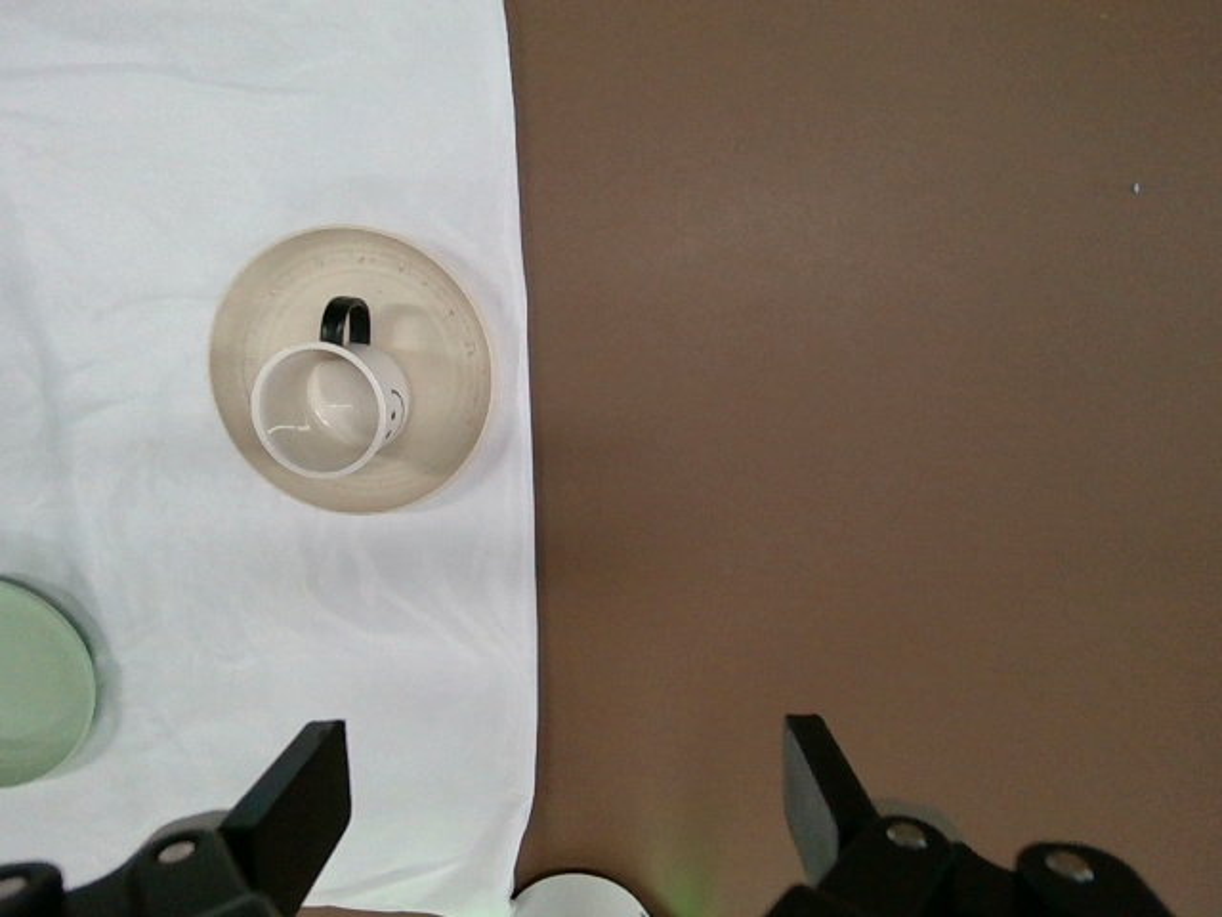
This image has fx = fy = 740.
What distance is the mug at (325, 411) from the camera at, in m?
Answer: It's about 0.599 meters away.
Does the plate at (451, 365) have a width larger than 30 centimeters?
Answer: no
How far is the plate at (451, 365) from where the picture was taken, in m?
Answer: Depth: 0.590 meters.
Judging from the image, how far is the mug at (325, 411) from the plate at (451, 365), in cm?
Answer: I get 11.1 centimeters.
